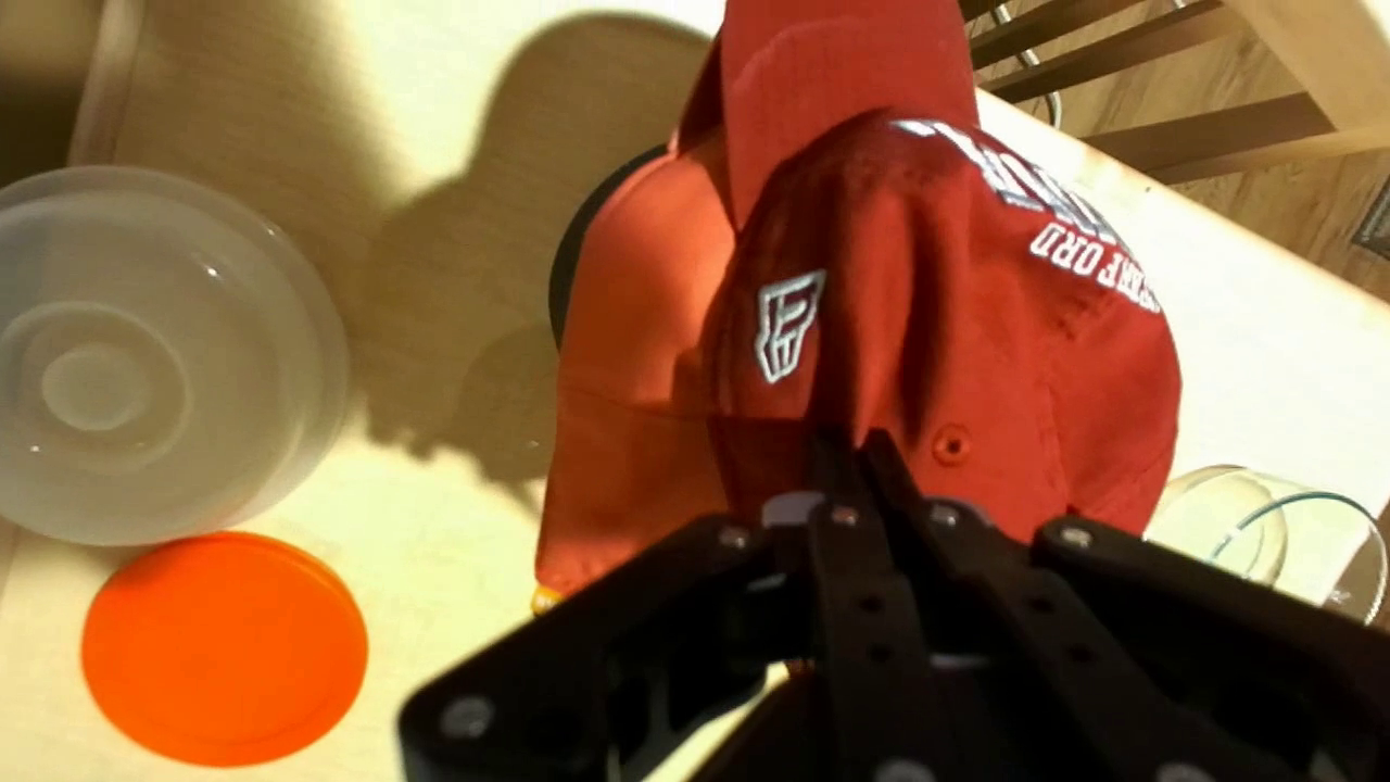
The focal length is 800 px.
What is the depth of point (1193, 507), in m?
0.584
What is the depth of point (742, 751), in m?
0.084
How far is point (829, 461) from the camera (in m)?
0.152
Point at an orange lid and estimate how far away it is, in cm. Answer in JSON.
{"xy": [223, 650], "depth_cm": 48.4}
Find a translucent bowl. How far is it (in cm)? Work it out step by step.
Pixel: (151, 360)
Edge pixels: (175, 176), (175, 538)
Size in pixels = 538 − 176 = 362 px
Physical size ≈ 18.6 cm
Distance from the camera = focal length × physical size ÷ size in pixels = 800 × 18.6 ÷ 362 = 41.1 cm
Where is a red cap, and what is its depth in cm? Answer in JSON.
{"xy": [955, 315], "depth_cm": 16.5}
